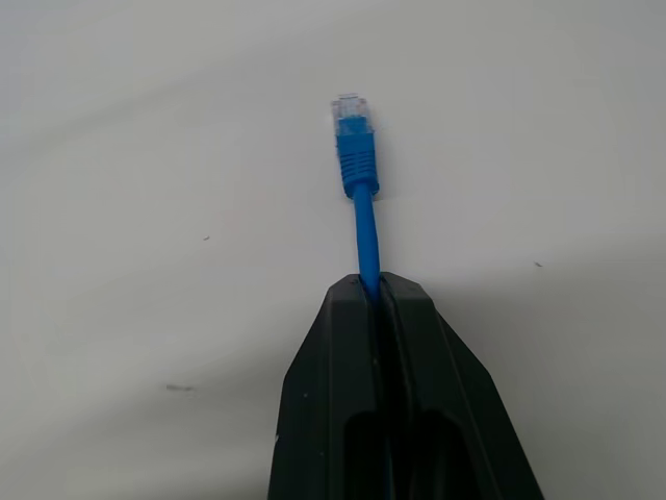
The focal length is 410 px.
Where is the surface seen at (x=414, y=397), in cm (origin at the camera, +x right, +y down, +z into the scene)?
(1.3, 2.2, 6.1)

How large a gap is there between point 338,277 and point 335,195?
24 mm

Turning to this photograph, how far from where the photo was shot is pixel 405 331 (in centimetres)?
7.0

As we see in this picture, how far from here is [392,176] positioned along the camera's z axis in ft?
0.374

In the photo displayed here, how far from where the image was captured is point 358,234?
9.5 centimetres

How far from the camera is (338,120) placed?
108mm

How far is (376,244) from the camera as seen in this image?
9.4 cm

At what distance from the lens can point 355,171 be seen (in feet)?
0.331

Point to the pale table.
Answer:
[157, 155]

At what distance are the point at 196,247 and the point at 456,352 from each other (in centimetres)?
7.6

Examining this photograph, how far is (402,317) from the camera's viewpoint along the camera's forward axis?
72 mm

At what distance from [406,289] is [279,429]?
0.118 ft

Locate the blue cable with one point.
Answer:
[364,234]

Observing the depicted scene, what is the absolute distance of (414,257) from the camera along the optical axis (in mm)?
105

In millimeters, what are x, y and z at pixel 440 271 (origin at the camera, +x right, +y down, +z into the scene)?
(28, 5, 103)
